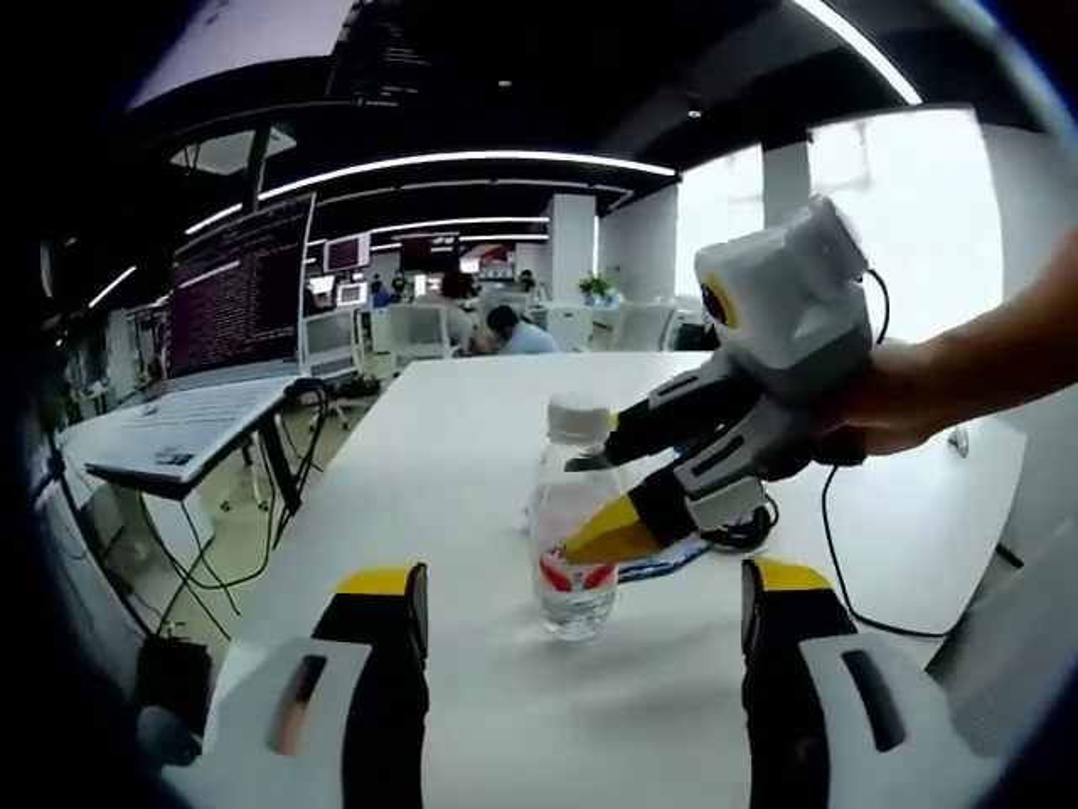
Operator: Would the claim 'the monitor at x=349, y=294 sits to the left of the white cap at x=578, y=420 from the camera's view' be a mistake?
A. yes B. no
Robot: B
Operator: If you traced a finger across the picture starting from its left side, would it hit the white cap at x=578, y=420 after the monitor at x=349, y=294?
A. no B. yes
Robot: B
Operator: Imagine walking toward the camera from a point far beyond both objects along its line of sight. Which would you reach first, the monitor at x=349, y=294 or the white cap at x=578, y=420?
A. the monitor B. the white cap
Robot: A
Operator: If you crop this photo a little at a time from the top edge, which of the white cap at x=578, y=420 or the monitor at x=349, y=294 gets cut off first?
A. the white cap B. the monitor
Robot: B
